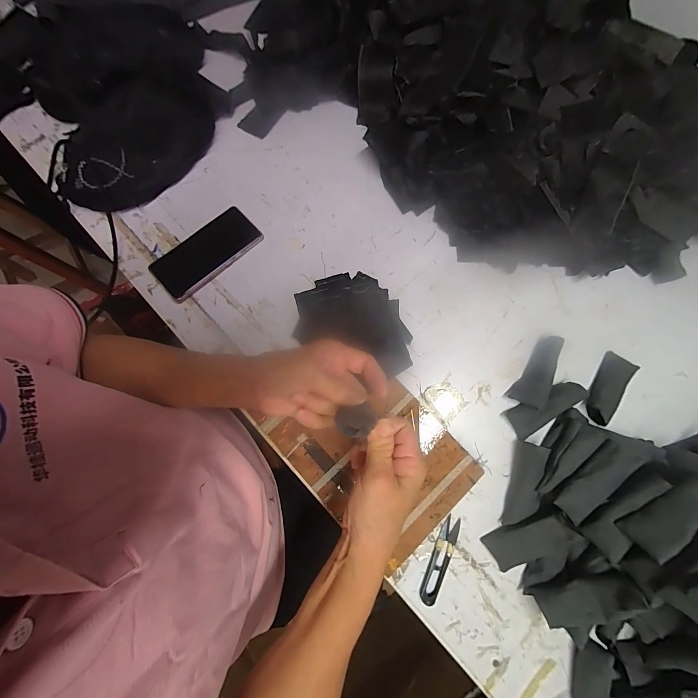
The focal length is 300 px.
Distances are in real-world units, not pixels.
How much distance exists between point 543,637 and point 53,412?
54.6 cm

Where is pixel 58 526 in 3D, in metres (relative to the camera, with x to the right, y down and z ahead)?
(-0.172, 0.106, 0.181)

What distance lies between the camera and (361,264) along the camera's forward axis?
46.8 cm

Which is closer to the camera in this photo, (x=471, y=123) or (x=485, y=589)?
(x=485, y=589)

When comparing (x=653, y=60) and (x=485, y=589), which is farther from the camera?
(x=653, y=60)

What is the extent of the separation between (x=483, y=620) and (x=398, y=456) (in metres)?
0.290

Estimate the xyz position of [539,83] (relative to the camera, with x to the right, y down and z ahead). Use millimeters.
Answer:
(293, -410, 470)

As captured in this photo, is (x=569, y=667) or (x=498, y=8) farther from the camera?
(x=498, y=8)

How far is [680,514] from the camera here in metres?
0.308

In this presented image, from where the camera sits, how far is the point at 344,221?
1.599 feet

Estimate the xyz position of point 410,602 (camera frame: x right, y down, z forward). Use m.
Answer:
(0.075, 0.308, 0.369)

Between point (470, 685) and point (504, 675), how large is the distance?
1.153 ft

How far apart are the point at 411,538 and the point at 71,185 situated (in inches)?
27.00

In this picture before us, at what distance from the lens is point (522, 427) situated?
41.2cm

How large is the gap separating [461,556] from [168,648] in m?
0.321

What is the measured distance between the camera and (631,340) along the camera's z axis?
451 mm

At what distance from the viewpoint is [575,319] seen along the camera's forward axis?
0.458m

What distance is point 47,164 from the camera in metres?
0.509

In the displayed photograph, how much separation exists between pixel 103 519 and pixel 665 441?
2.079ft

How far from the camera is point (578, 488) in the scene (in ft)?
1.161

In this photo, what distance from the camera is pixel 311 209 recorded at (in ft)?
1.605
